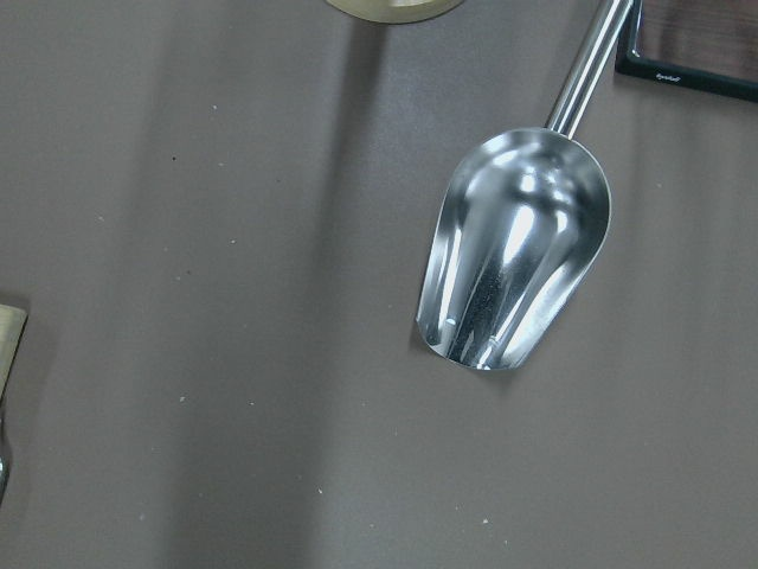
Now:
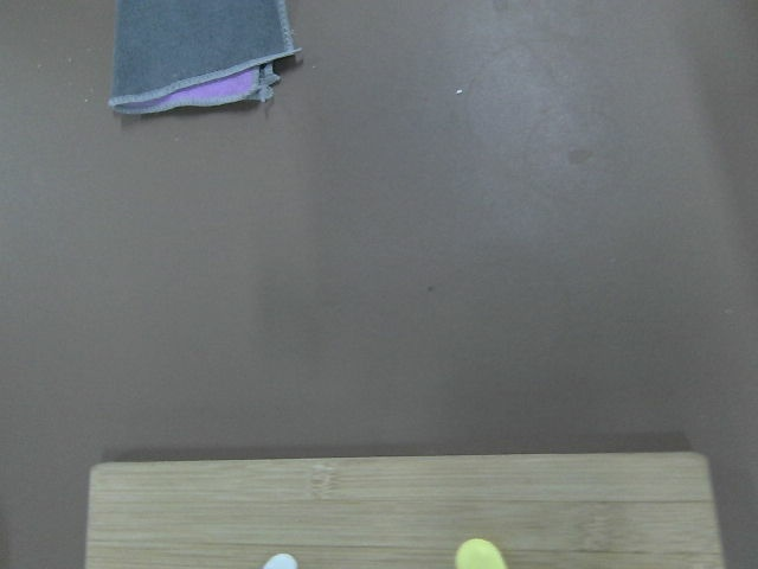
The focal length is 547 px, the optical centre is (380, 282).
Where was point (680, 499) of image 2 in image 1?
out of view
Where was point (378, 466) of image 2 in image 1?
out of view
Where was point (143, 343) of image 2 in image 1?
out of view
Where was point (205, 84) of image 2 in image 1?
out of view
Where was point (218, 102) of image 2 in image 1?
out of view
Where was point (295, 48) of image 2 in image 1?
out of view
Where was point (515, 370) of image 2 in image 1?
out of view
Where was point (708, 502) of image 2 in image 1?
[2, 343]
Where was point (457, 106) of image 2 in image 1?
out of view
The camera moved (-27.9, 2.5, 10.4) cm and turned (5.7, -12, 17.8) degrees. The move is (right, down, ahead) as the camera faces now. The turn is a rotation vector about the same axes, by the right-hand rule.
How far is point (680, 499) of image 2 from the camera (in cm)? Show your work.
In image 1: out of view, so can't triangulate
Depth by eye: about 25.4 cm
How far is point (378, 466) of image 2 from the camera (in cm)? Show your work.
In image 1: out of view, so can't triangulate
Depth by eye: about 28.7 cm
